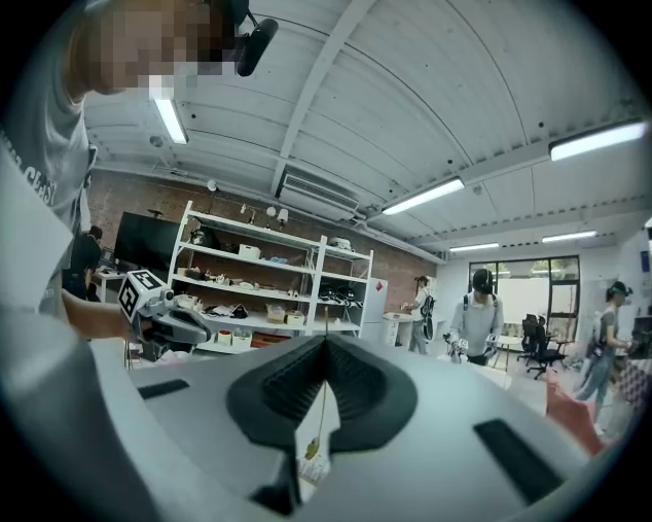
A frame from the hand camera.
Q: From the camera, how far is point [463, 258] (m)?
A: 4.14 metres
Q: Along the viewing direction, how far away is point [311, 248] (m)?
A: 2.62 metres
Q: Check whether the distance from the camera to point [255, 234] exceeds 5 metres. Write 1 for yes and 0 for no.
A: 0
